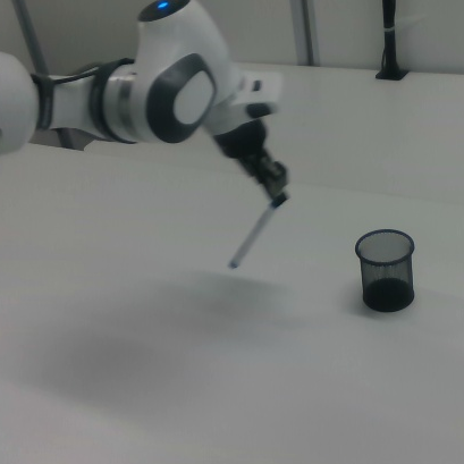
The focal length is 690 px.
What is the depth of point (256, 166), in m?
0.990
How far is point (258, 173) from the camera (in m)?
1.005
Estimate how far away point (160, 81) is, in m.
0.795
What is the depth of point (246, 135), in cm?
94.4
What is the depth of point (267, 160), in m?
0.978
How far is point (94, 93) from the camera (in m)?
0.837
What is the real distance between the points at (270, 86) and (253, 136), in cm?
8.0
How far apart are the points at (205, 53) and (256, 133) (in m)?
0.148
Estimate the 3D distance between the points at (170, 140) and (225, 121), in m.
0.108
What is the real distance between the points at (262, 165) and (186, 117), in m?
0.185
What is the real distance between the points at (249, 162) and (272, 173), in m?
0.043
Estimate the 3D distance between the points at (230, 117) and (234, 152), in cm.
6.8
